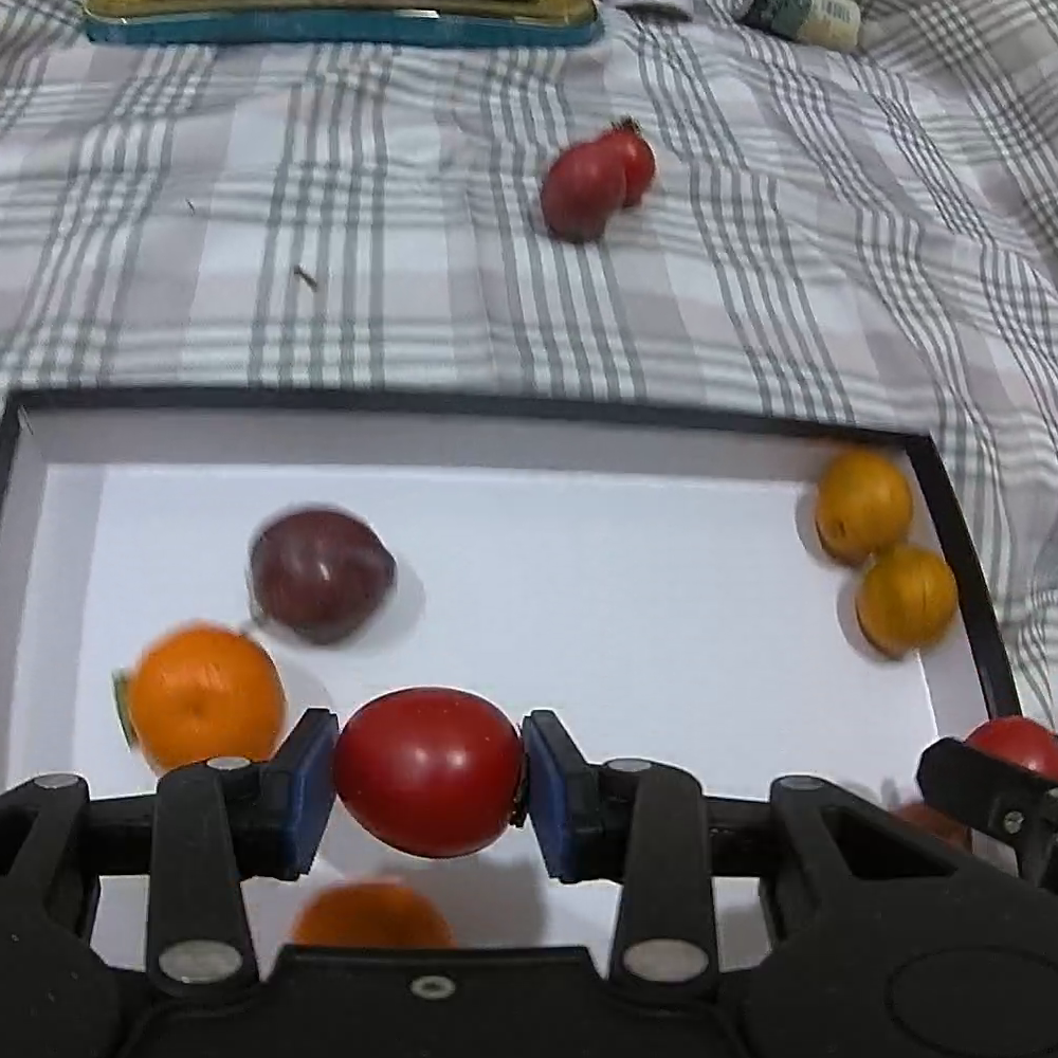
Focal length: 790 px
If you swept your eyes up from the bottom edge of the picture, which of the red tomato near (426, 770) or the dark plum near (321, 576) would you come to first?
the red tomato

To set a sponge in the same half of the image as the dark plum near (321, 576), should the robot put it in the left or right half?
left

